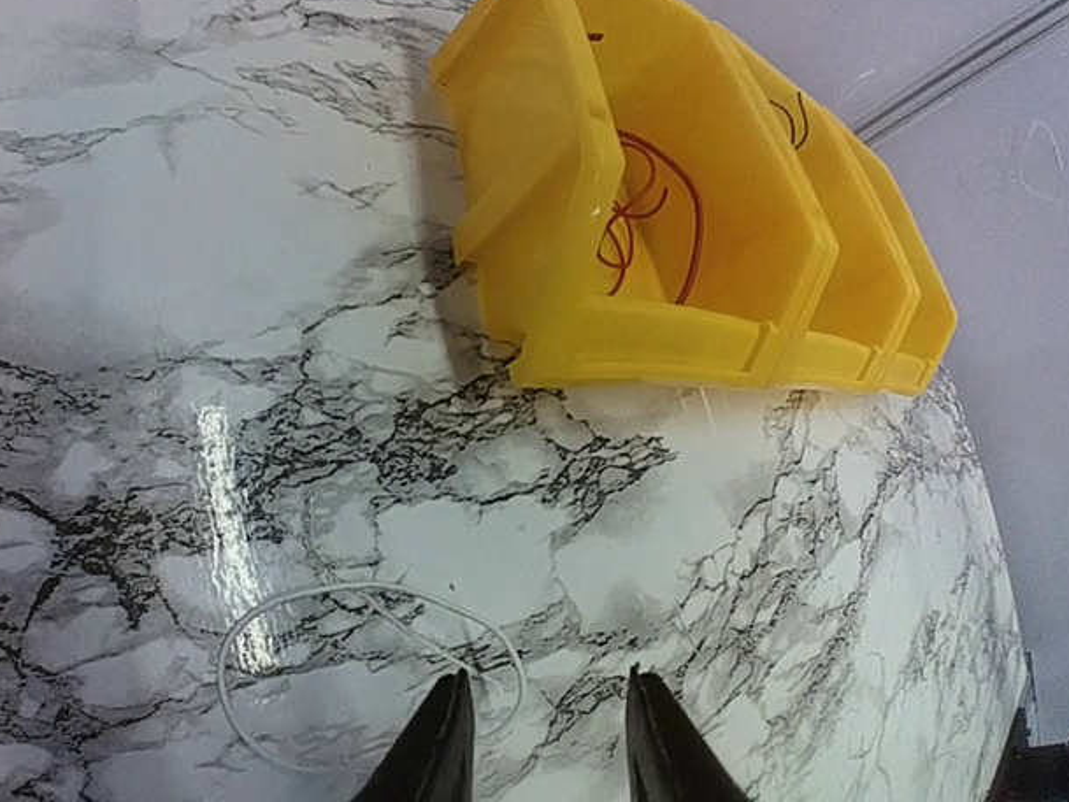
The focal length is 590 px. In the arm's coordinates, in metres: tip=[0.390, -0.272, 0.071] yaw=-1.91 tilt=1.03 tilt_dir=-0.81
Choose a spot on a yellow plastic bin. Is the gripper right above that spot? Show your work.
Yellow plastic bin: pixel (574, 51)
Spot straight below the gripper: (406, 683)
Gap right in the picture ~ -0.001 m
Gap up in the picture ~ 0.158 m
Picture right, in the arm's axes = (cos(yaw), sin(yaw)) = (cos(-1.91), sin(-1.91)) = (-0.333, -0.943)
Picture up, in the arm's axes = (-sin(yaw), cos(yaw)) = (0.943, -0.333)
Move = gap right * picture right + gap up * picture up = -0.001 * (-0.333, -0.943) + 0.158 * (0.943, -0.333) = (0.149, -0.052) m
New position = tip + move = (0.390, -0.272) + (0.149, -0.052) = (0.539, -0.324) m
Distance to move = sqrt(0.149**2 + (-0.052)**2) = 0.158 m
Lined up (within 0.02 m)? 0.158 >= 0.02, so no
